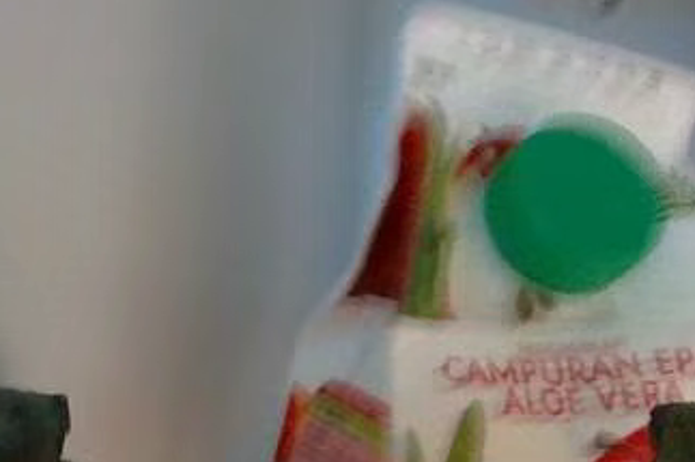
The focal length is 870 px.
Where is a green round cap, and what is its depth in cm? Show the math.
Position in the image: (575, 207)
Edge pixels: (517, 147), (634, 264)
Size in the image = √((634 − 517)² + (264 − 147)²) = 165 px
Actual size ≈ 2.5 cm
Depth = focal length × actual size / size in the image = 870 × 2.5 / 165 = 13.2 cm
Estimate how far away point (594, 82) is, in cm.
14.6
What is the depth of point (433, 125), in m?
0.138
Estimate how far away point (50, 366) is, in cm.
10.9
